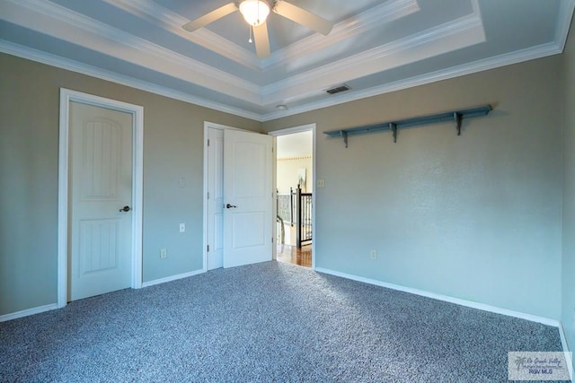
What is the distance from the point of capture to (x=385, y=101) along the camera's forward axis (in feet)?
10.8

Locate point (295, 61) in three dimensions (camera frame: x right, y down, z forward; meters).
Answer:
(0.09, -1.50, 3.22)

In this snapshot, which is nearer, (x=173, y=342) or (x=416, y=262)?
(x=173, y=342)

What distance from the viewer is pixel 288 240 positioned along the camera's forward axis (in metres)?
6.43

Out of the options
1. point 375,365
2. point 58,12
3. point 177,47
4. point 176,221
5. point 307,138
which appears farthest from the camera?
point 307,138

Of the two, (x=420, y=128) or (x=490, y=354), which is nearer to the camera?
(x=490, y=354)

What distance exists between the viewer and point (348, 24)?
262 centimetres

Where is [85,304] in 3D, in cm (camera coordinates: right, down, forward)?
(-197, 110, 273)

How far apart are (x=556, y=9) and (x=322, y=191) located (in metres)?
2.69

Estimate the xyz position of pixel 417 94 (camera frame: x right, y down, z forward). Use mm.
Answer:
(1427, -1066, 3070)

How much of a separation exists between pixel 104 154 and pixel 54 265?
1.18 m

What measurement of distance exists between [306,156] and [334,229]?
21.9 feet

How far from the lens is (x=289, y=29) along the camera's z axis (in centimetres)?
274

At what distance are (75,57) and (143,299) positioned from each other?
2.43 m

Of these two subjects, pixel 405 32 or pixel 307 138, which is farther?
pixel 307 138

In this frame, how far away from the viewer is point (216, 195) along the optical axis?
407 centimetres

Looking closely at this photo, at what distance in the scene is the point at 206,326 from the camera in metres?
2.30

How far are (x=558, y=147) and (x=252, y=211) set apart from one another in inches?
138

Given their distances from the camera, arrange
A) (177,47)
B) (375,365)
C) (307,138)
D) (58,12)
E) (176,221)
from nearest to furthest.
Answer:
1. (375,365)
2. (58,12)
3. (177,47)
4. (176,221)
5. (307,138)

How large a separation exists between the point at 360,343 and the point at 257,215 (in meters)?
2.65

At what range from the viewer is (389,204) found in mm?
3248

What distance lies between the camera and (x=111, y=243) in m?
3.10

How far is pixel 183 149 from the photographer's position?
11.9ft
